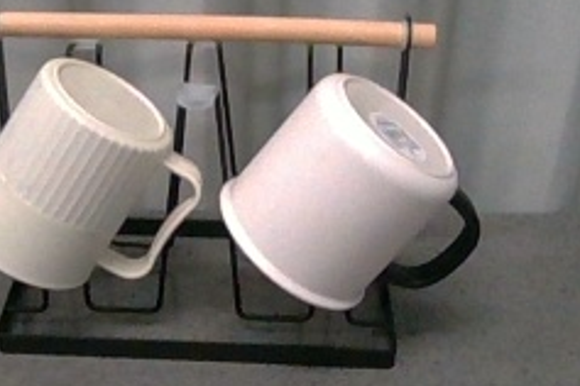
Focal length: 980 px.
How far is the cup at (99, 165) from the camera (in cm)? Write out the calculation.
Physical size ≈ 11.6 cm
Endpoints: (27, 281), (144, 95)
Size in the image = √((144 − 27)² + (281 − 95)²) = 220 px
Depth = focal length × physical size / size in the image = 980 × 11.6 / 220 = 51.7 cm
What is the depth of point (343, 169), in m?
0.454
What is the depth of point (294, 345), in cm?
54.5
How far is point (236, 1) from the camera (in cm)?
64.6
